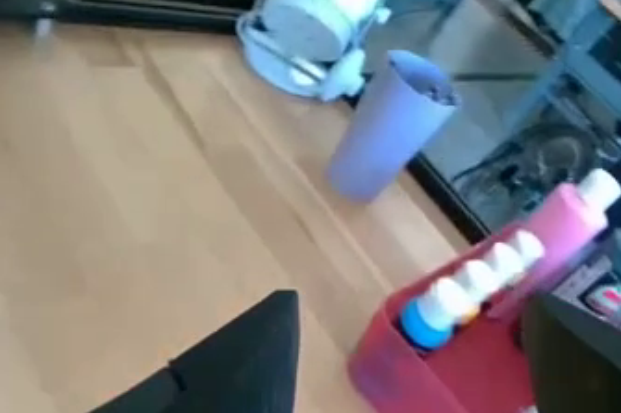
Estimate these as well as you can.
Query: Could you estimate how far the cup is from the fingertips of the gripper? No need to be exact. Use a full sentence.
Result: Measured from the fingertips, the cup is 17 in away.
